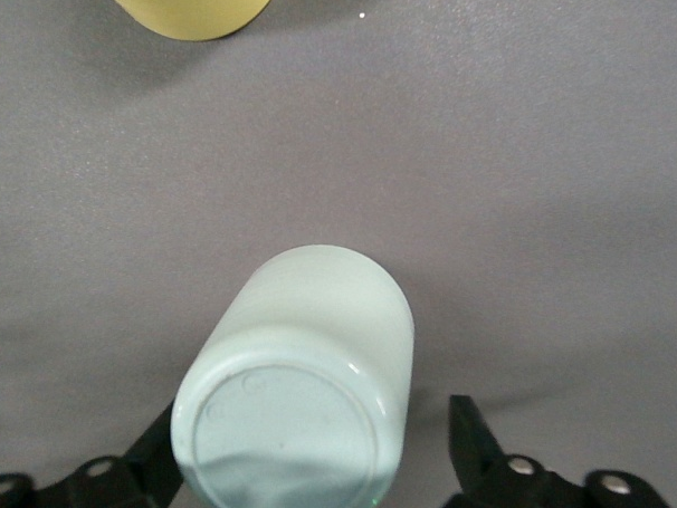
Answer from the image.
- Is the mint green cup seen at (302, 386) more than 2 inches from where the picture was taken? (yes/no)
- yes
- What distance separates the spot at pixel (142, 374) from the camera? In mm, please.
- 189 millimeters
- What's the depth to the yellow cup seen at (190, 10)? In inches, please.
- 5.7 inches
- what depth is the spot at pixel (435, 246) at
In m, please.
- 0.174 meters
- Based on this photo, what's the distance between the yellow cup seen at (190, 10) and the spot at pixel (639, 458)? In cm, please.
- 25.1 centimeters
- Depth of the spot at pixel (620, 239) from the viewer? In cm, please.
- 17.0 centimeters
